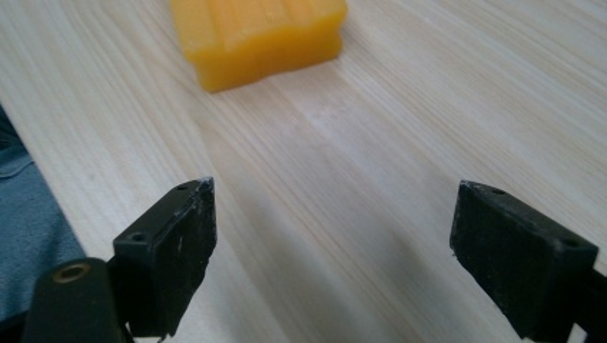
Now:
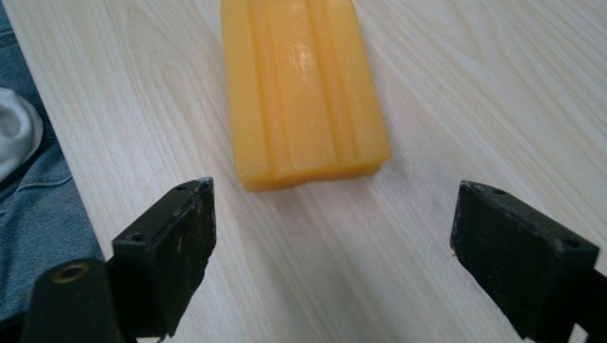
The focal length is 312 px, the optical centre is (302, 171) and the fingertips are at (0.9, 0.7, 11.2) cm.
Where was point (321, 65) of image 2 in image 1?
out of view
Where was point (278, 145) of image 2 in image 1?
[224, 16]
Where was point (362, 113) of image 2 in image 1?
out of view
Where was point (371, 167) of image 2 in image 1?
[331, 40]
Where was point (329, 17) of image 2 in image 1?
out of view
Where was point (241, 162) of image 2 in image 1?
[185, 33]
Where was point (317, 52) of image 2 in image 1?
out of view
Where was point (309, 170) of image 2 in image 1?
[262, 35]
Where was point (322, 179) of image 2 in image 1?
[283, 67]
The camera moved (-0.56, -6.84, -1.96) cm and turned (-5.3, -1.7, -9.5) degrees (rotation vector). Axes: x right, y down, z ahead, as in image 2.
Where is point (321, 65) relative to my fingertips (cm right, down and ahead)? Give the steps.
Same point in image 1: out of view, so can't triangulate
Estimated depth ~ 15.4 cm
Right of the camera = (x - centre x) * depth / focal length = (321 - 302) * 15.4 / 312 = 0.9 cm
Down from the camera = (y - centre y) * depth / focal length = (65 - 171) * 15.4 / 312 = -5.2 cm
From the fingertips = (right, down, depth) - fingertips = (0.9, -5.2, 15.4) - (0.9, 0.7, 11.2) = (0.0, -5.9, 4.2) cm
Between the fingers? no
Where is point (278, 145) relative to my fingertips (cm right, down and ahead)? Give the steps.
Same point in image 1: (224, 16)
Lens distortion: small
Without the rotation = (224, 16) rotated by (5.3, 1.7, 9.5) degrees = (260, -31)
Parallax in y = -31 - 145 = -176 px
Pixels from centre = -31 - 171 = -202 px
Depth = (focal length * move down - pixels from centre * move ahead) / parallax = (312 * (-6.84) - (-202) * (-1.96)) / (-176) = (-2134.08 - 395.92) / (-176) = -2530 / (-176) = 14.4 cm
Right of the camera = (x - centre x) * depth / focal length = (278 - 302) * 14.4 / 312 = -1.1 cm
Down from the camera = (y - centre y) * depth / focal length = (145 - 171) * 14.4 / 312 = -1.2 cm
From the fingertips = (right, down, depth) - fingertips = (-1.1, -1.2, 14.4) - (0.9, 0.7, 11.2) = (-2.0, -1.9, 3.2) cm
Between the fingers? no
